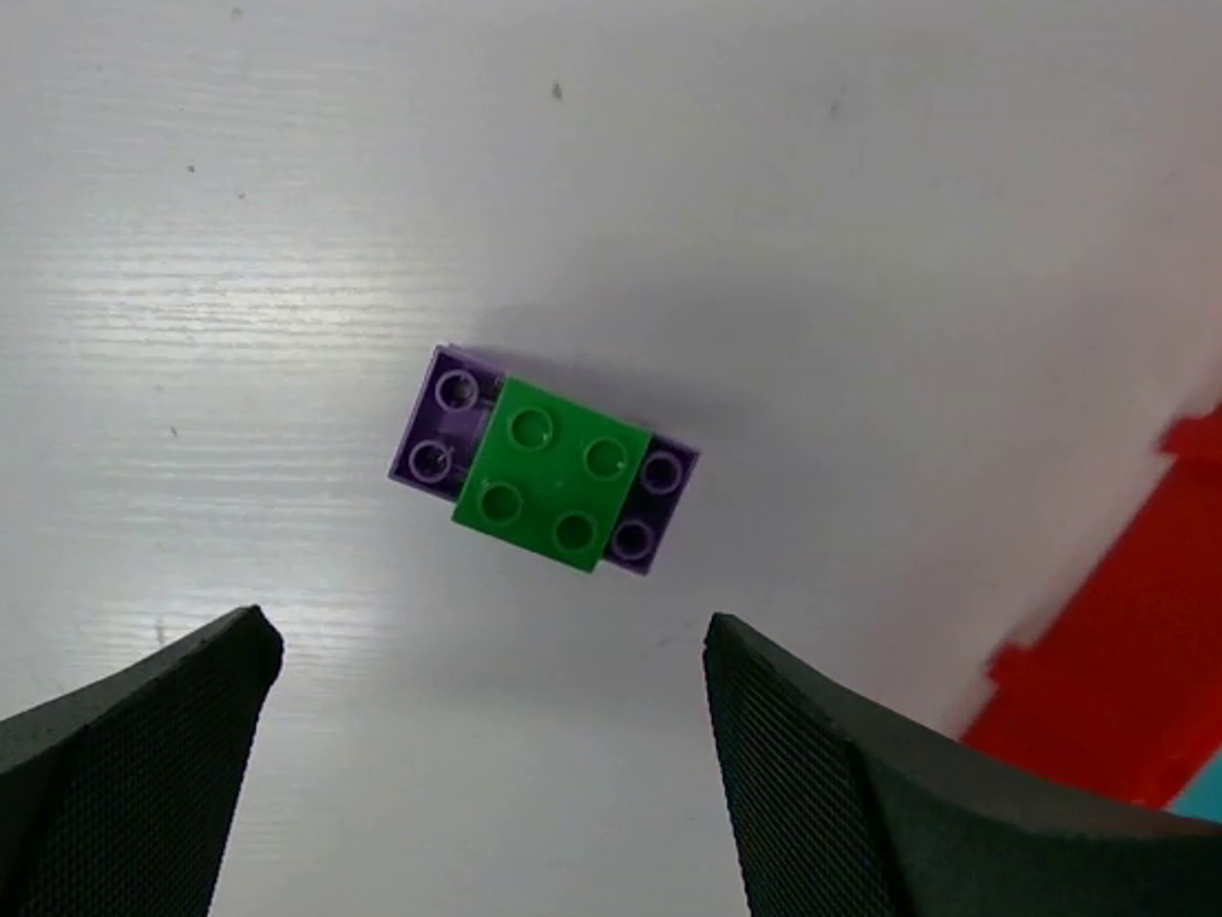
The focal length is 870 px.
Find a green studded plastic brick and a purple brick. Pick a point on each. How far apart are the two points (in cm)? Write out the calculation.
Green studded plastic brick: at (553, 467), depth ≈ 17.5 cm
Purple brick: at (456, 405), depth ≈ 19.0 cm
Gap across the image ≈ 2.5 cm
Depth gap = 19.0 - 17.5 = 1.5 cm
Distance = √(gap across the image² + depth gap²) = √(2.5² + 1.5²) = 2.9 cm
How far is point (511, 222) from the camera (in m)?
0.255
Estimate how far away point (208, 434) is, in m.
0.265
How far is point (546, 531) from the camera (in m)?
0.177
